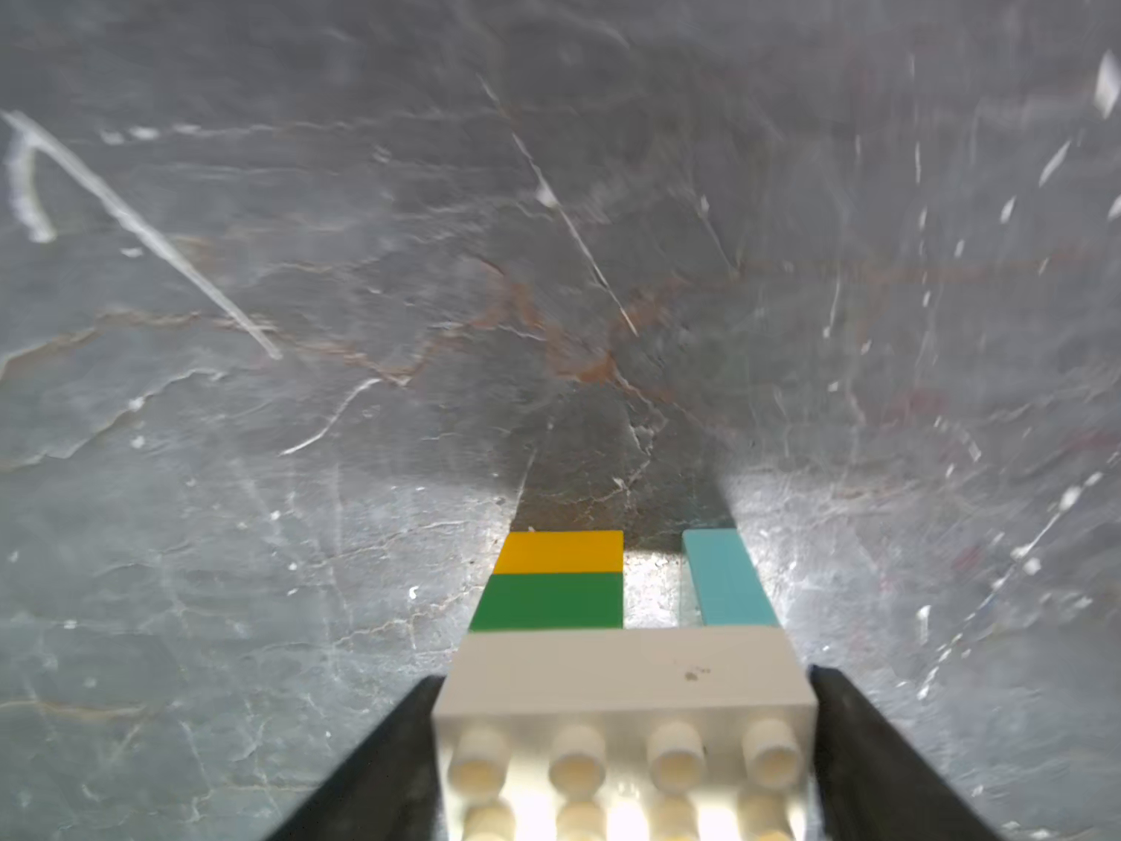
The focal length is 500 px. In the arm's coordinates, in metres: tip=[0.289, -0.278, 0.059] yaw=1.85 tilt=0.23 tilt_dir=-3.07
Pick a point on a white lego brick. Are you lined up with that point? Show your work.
White lego brick: at (701, 696)
Where the gripper would land: (628, 707)
Gap right in the image ≈ 0.012 m
Gap up in the image ≈ 0.011 m
Image right, in the arm's axes = (cos(yaw), sin(yaw)) = (cos(1.85), sin(1.85)) = (-0.276, 0.961)
Image up, in the arm's axes = (-sin(yaw), cos(yaw)) = (-0.961, -0.276)
Move = gap right × image right + gap up × image up = 0.012 × (-0.276, 0.961) + 0.011 × (-0.961, -0.276) = (-0.014, 0.008) m
Target = tip + move = (0.289, -0.278) + (-0.014, 0.008) = (0.275, -0.270) m
Length of the move = √((-0.014)² + 0.008²) = 0.016 m
Lined up (within 0.02 m)? 0.016 < 0.02, so yes
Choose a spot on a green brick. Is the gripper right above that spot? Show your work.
Green brick: at (522, 600)
Where the gripper would land: (628, 707)
Gap right in the image ≈ -0.023 m
Gap up in the image ≈ 0.010 m
Image right, in the arm's axes = (cos(yaw), sin(yaw)) = (cos(1.85), sin(1.85)) = (-0.276, 0.961)
Image up, in the arm's axes = (-sin(yaw), cos(yaw)) = (-0.961, -0.276)
Move = gap right × image right + gap up × image up = -0.023 × (-0.276, 0.961) + 0.010 × (-0.961, -0.276) = (-0.003, -0.025) m
Target = tip + move = (0.289, -0.278) + (-0.003, -0.025) = (0.286, -0.303) m
Length of the move = √((-0.003)² + (-0.025)²) = 0.025 m
Lined up (within 0.02 m)? 0.025 ≥ 0.02, so no
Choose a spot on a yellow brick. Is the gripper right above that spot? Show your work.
Yellow brick: at (537, 551)
Where the gripper would land: (628, 707)
Gap right in the image ≈ -0.022 m
Gap up in the image ≈ 0.011 m
Image right, in the arm's axes = (cos(yaw), sin(yaw)) = (cos(1.85), sin(1.85)) = (-0.276, 0.961)
Image up, in the arm's axes = (-sin(yaw), cos(yaw)) = (-0.961, -0.276)
Move = gap right × image right + gap up × image up = -0.022 × (-0.276, 0.961) + 0.011 × (-0.961, -0.276) = (-0.004, -0.024) m
Target = tip + move = (0.289, -0.278) + (-0.004, -0.024) = (0.285, -0.302) m
Length of the move = √((-0.004)² + (-0.024)²) = 0.024 m
Lined up (within 0.02 m)? 0.024 ≥ 0.02, so no
